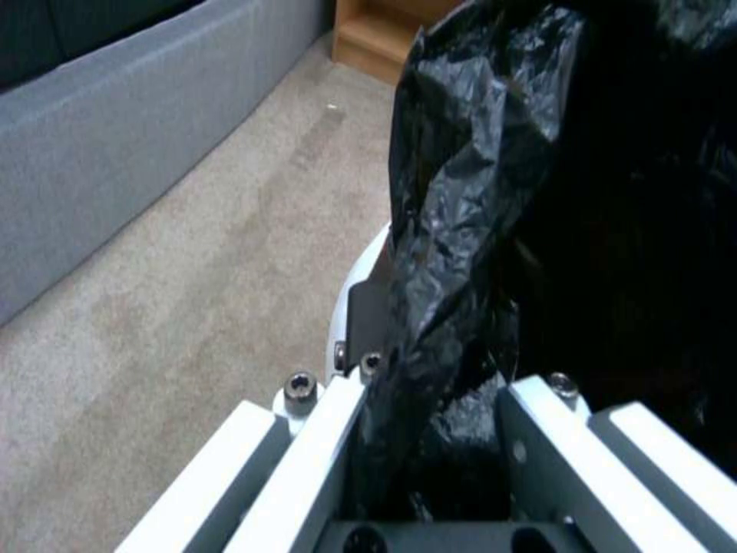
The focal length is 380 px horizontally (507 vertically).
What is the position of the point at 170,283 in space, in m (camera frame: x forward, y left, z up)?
(0.536, 0.282, -0.006)

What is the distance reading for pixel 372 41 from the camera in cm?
99.2

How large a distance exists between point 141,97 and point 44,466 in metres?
0.371

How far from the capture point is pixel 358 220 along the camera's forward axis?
0.684 m

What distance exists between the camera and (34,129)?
41.7cm

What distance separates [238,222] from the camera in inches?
24.66

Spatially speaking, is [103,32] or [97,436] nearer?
[97,436]

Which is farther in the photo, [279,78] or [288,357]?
[279,78]

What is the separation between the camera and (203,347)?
1.611 feet

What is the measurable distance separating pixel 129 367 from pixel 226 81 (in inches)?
17.01

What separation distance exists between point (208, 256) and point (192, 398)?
0.184 m

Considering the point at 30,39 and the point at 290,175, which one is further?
the point at 290,175

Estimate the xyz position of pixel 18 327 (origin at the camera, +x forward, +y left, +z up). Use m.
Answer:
(0.456, 0.426, -0.046)

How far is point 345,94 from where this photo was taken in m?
0.935

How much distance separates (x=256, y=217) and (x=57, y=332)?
0.292 metres

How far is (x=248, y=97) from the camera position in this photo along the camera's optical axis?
78.0 centimetres

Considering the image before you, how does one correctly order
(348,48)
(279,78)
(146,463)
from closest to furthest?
(146,463) → (279,78) → (348,48)

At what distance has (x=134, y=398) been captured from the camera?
1.441ft

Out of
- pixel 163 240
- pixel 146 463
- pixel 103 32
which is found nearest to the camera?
pixel 146 463

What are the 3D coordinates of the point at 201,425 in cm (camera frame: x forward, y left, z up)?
(43.7, 19.4, -12.8)

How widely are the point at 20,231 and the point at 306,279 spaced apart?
34.5 centimetres

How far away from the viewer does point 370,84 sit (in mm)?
993

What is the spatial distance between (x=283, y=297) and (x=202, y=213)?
0.191 meters
